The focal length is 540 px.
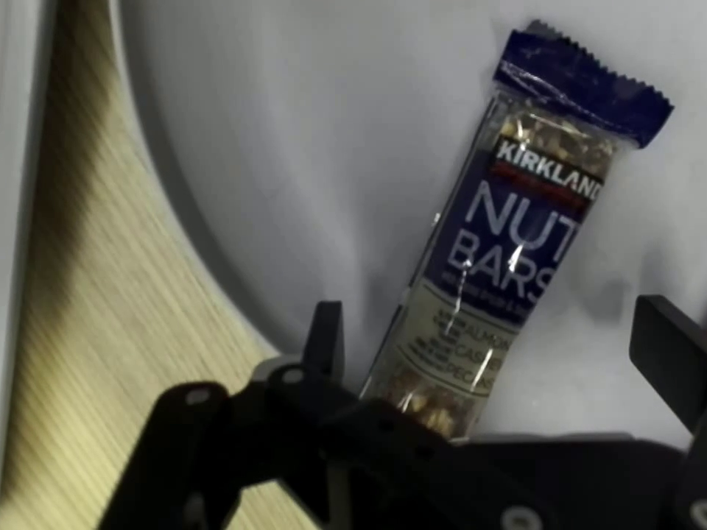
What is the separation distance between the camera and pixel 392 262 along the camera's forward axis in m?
0.172

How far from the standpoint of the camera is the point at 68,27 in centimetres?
16.4

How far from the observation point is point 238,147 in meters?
0.163

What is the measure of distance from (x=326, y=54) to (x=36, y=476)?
0.642 ft

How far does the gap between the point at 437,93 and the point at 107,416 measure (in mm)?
166

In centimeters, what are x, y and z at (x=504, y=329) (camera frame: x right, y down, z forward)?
(4.2, 1.8, 14.6)

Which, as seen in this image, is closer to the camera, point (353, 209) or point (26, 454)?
point (353, 209)

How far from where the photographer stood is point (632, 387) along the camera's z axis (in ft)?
0.571

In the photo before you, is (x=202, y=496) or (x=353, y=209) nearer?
(x=202, y=496)

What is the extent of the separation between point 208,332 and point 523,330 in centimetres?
10.8

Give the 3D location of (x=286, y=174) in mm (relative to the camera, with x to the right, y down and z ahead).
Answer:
(-20, -28, 166)

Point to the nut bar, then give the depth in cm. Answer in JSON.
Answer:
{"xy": [499, 243], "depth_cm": 14.1}

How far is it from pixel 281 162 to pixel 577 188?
0.281ft

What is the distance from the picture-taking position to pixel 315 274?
6.82 inches

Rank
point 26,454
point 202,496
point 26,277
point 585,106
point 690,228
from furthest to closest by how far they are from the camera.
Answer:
point 26,454, point 26,277, point 690,228, point 585,106, point 202,496

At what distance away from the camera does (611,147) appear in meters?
0.137

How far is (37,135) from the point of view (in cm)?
16.0

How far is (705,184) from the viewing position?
153 mm
